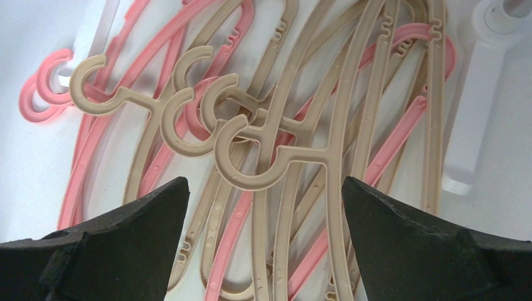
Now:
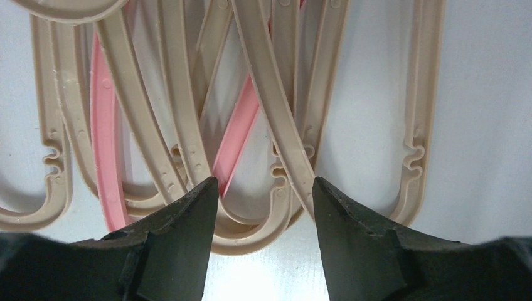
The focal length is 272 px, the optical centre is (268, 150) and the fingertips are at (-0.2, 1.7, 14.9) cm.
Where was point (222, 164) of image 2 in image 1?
[293, 281]
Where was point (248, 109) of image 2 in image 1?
[318, 249]
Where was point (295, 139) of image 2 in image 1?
[346, 276]
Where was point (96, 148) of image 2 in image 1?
[218, 252]
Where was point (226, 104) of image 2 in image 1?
[303, 242]
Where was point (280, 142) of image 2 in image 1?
[337, 276]
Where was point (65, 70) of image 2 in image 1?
[217, 202]
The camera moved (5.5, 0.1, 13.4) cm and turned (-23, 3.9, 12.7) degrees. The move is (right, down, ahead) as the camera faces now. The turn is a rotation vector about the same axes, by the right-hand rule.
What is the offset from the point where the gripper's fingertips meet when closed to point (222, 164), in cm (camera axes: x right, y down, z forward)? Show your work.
In image 1: (293, 281)
Lens distortion: small
With the camera's turn undone = (293, 281) rotated by (23, -3.9, -12.7) degrees = (287, 158)
Disparity in x = 287 - 222 = 65 px
Pixels from centre = 287 - 268 = 19 px
Depth = (focal length × move right - pixels from centre × move ahead) / disparity = (272 × 5.5 - 19 × 13.4) / 65 = (1496 - 254.6) / 65 = 1241.4 / 65 = 19.1 cm
Right of the camera = (x - centre x) × depth / focal length = (222 - 268) × 19.1 / 272 = -3.2 cm
Down from the camera = (y - centre y) × depth / focal length = (164 - 150) × 19.1 / 272 = 1.0 cm
From the fingertips = (right, down, depth) - fingertips = (-3.2, 1.0, 19.1) - (-0.2, 1.7, 14.9) = (-3.0, -0.7, 4.2) cm
Between the fingers? no
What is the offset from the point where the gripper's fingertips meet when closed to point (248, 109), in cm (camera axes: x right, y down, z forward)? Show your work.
In image 1: (318, 249)
Lens distortion: small
With the camera's turn undone = (318, 249) rotated by (23, -3.9, -12.7) degrees = (304, 126)
Disparity in x = 304 - 248 = 56 px
Pixels from centre = 304 - 268 = 36 px
Depth = (focal length × move right - pixels from centre × move ahead) / disparity = (272 × 5.5 - 36 × 13.4) / 56 = (1496 - 482.4) / 56 = 1013.6 / 56 = 18.1 cm
Right of the camera = (x - centre x) × depth / focal length = (248 - 268) × 18.1 / 272 = -1.3 cm
Down from the camera = (y - centre y) × depth / focal length = (109 - 150) × 18.1 / 272 = -2.7 cm
From the fingertips = (right, down, depth) - fingertips = (-1.3, -2.7, 18.1) - (-0.2, 1.7, 14.9) = (-1.1, -4.4, 3.2) cm
Between the fingers? no
